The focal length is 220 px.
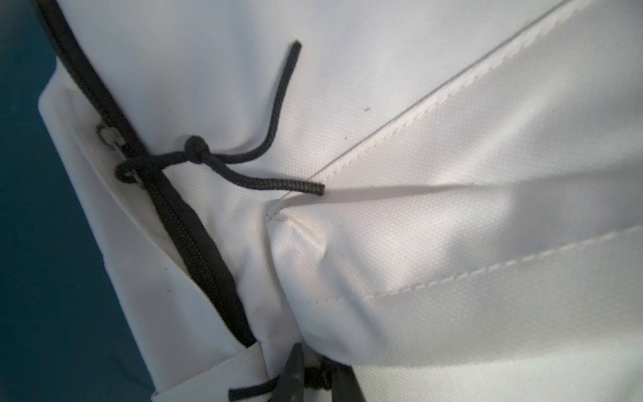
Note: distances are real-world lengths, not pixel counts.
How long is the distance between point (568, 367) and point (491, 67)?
0.090 m

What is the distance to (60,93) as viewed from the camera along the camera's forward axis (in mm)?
92

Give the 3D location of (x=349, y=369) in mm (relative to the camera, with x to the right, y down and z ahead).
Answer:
(11, 50, 76)

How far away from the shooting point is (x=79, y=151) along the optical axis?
3.71 inches

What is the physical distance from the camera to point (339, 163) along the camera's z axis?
7.9 cm

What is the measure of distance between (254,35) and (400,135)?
6.2 cm

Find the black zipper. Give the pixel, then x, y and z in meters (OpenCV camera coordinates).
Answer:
[200, 243], at (-0.049, 0.012, 0.094)

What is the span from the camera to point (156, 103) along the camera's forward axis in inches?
3.66

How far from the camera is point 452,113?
0.067 m

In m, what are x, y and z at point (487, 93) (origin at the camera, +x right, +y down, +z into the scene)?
(0.048, -0.032, 0.064)

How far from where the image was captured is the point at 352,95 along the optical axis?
75 millimetres

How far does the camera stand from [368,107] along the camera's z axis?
0.074m

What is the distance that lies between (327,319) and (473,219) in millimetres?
57

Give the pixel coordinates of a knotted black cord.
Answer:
(196, 149)

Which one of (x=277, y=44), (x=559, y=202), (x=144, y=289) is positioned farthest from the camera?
(x=144, y=289)

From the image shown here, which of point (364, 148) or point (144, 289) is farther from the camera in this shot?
point (144, 289)

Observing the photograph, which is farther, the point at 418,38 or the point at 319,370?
the point at 319,370

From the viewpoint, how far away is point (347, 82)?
7.5cm

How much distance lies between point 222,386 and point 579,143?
0.480ft
